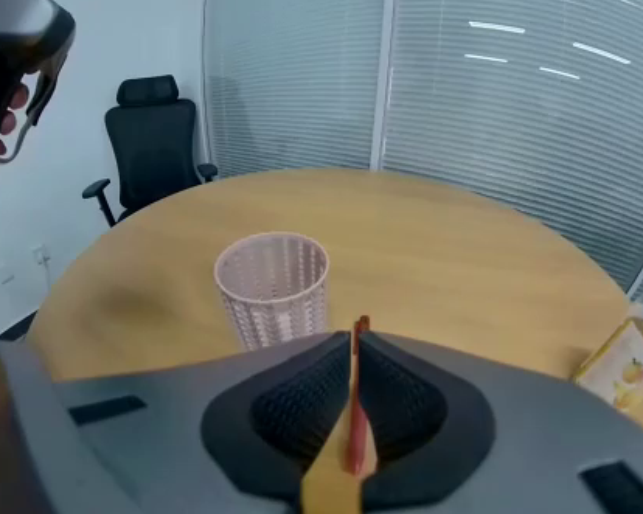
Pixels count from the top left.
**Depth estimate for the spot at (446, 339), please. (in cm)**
22.9cm

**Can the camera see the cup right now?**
yes

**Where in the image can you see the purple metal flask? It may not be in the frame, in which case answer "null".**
null

